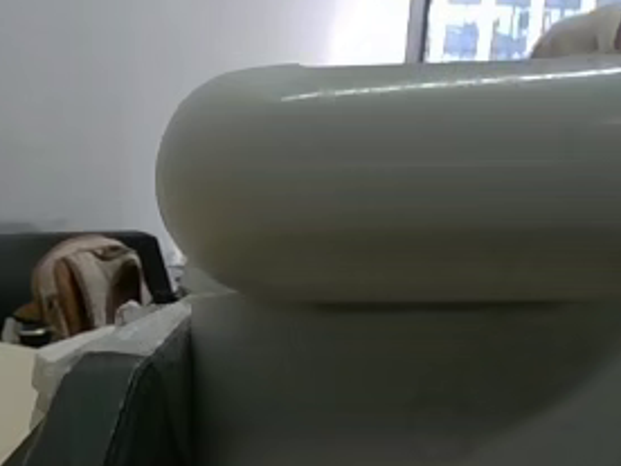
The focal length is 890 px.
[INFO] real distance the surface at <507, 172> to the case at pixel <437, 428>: 0.027m
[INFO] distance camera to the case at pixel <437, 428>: 0.087m
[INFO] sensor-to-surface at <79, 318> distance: 1.130m
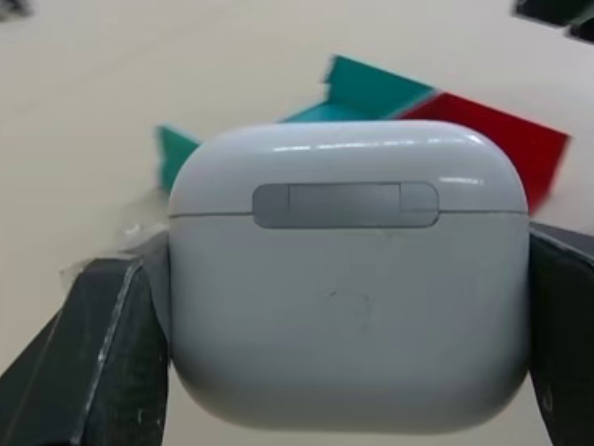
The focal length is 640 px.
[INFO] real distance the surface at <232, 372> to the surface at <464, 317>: 0.032m
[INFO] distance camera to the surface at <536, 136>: 0.337m
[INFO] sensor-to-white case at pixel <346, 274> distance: 0.087m
